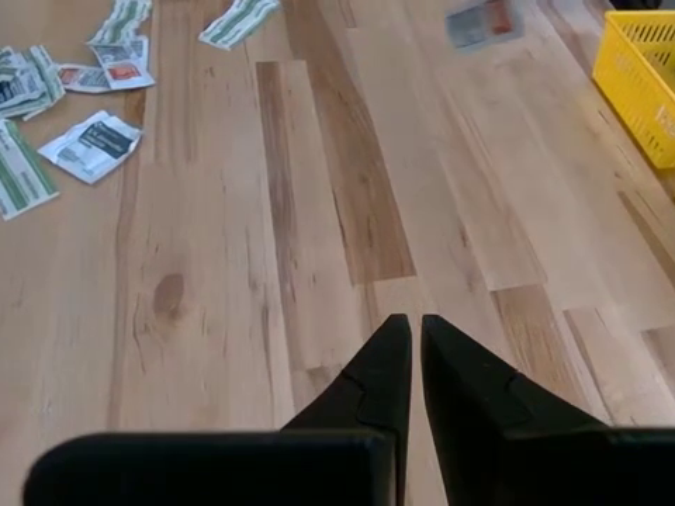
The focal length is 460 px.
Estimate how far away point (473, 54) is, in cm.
43.6
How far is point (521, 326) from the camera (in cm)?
28.4
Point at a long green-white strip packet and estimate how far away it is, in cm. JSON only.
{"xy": [20, 184], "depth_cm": 29.8}
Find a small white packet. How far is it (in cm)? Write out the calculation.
Position in the image: (94, 146)
Edges: (63, 168), (128, 125)
Span in pixels = sqrt((128 - 63)^2 + (168 - 125)^2) = 78 px
True span: about 5.3 cm
Depth = focal length * true span / span in pixels = 460 * 5.3 / 78 = 31.3 cm
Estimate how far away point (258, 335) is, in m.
0.263
